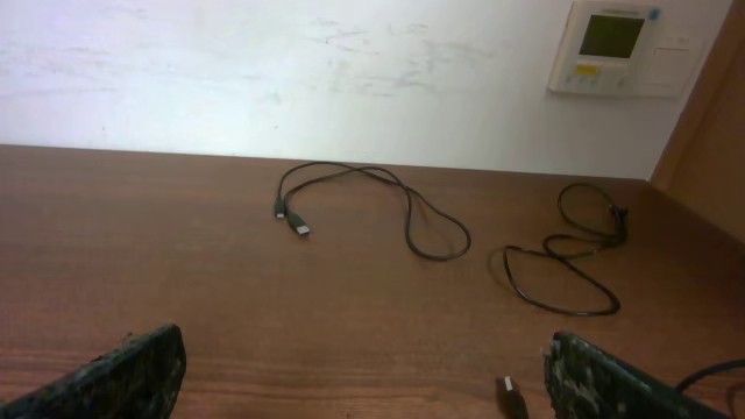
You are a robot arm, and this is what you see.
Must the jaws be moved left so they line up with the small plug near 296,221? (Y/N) Y
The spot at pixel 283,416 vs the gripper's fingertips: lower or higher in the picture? lower
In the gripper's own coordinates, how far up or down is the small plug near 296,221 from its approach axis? 5.1 in down
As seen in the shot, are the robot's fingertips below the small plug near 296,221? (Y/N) Y
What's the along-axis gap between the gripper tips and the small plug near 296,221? ~12.9 in
